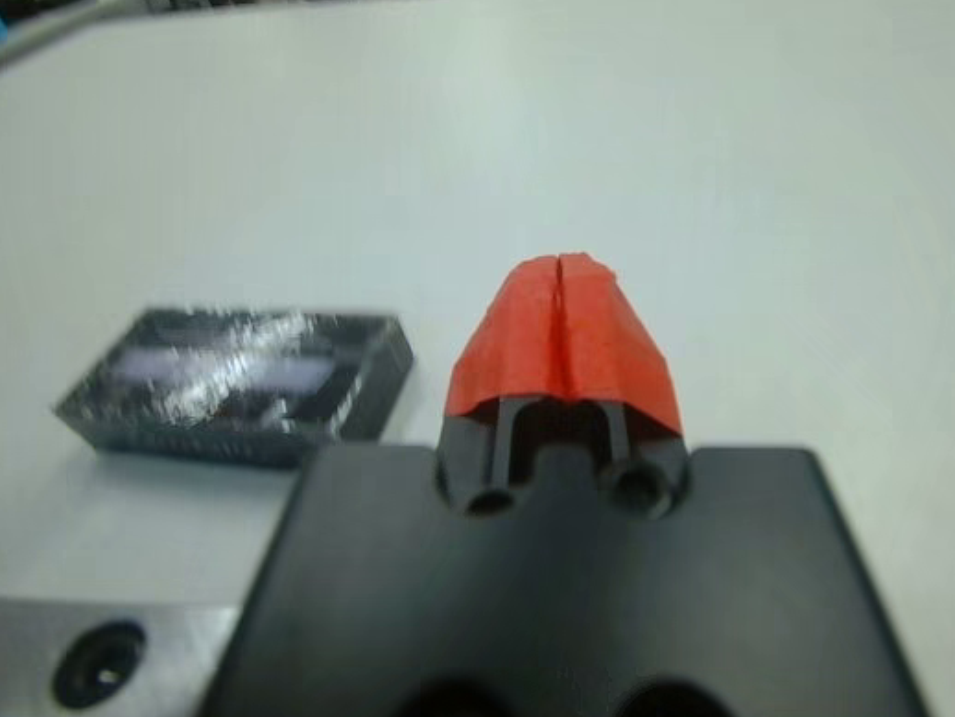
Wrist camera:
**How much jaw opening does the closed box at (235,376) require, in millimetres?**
About 59 mm.

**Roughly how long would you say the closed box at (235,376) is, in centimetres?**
close to 11.3 cm

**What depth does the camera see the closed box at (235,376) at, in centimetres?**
About 18.6 cm from the camera.

